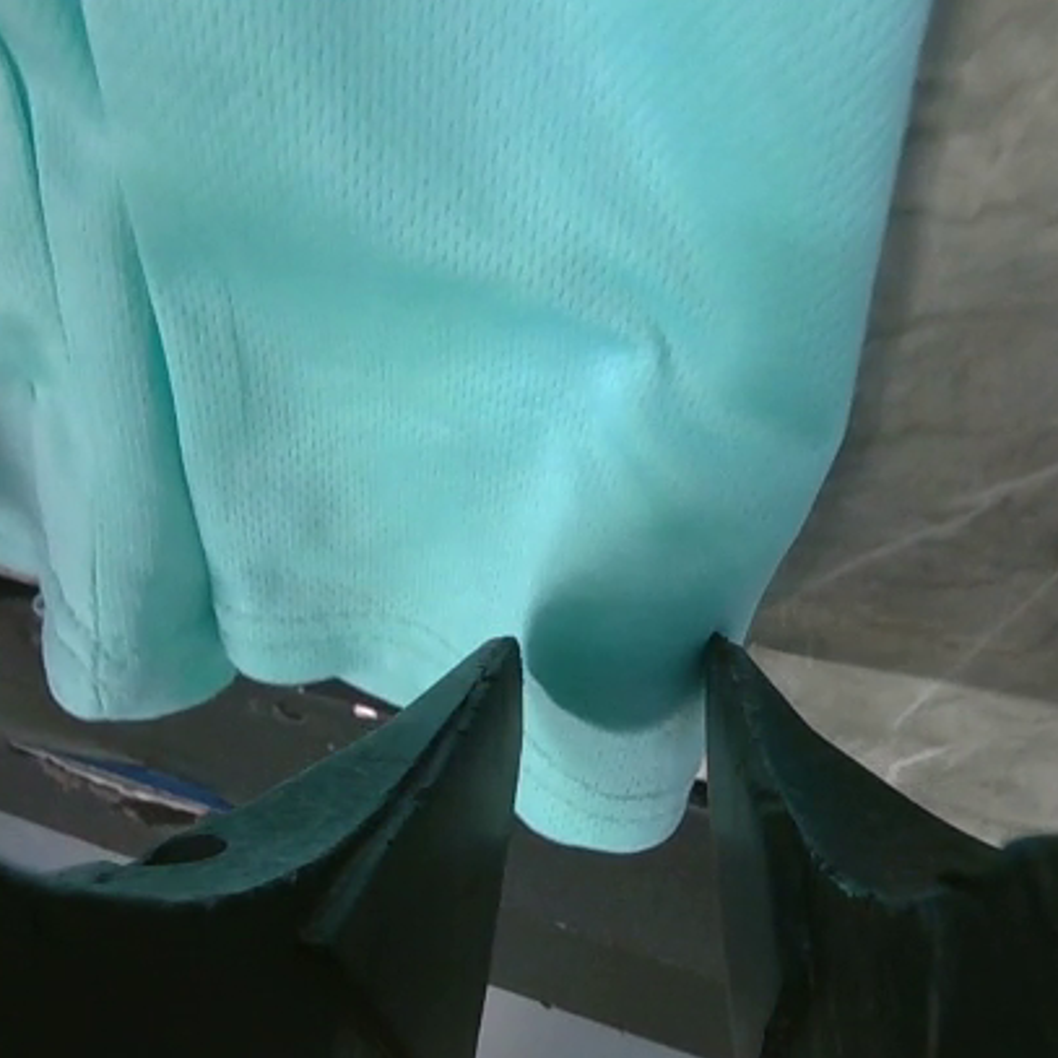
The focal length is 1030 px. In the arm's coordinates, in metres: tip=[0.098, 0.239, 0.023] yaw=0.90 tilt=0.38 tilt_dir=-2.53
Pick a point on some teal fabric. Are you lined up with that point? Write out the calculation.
Teal fabric: at (357, 297)
Spot straight below the gripper: (610, 664)
Gap right in the picture ≈ -0.033 m
Gap up in the picture ≈ 0.052 m
Picture right, in the arm's axes = (cos(yaw), sin(yaw)) = (cos(0.90), sin(0.90)) = (0.622, 0.783)
Picture up, in the arm's axes = (-sin(yaw), cos(yaw)) = (-0.783, 0.622)
Move = gap right × picture right + gap up × picture up = -0.033 × (0.622, 0.783) + 0.052 × (-0.783, 0.622) = (-0.061, 0.007) m
Target = tip + move = (0.098, 0.239) + (-0.061, 0.007) = (0.037, 0.246) m
Length of the move = √((-0.061)² + 0.007²) = 0.061 m
Lined up (within 0.02 m)? 0.061 ≥ 0.02, so no
